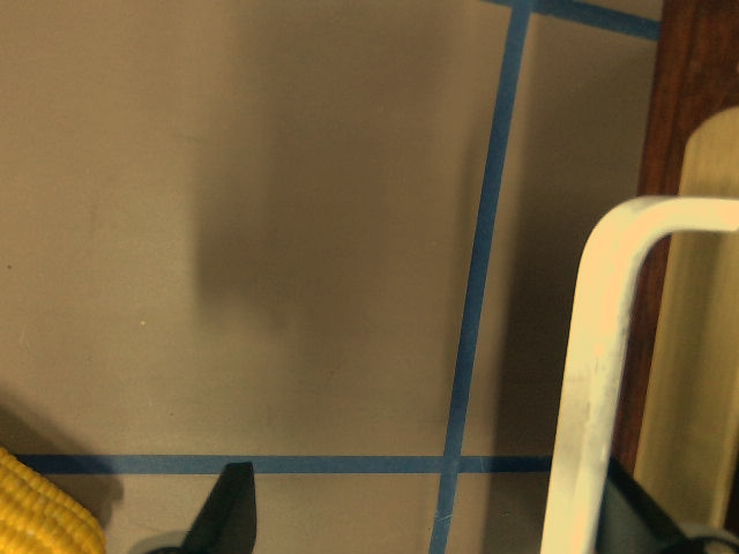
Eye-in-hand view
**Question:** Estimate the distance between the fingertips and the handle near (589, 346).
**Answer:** Roughly 6.5 centimeters

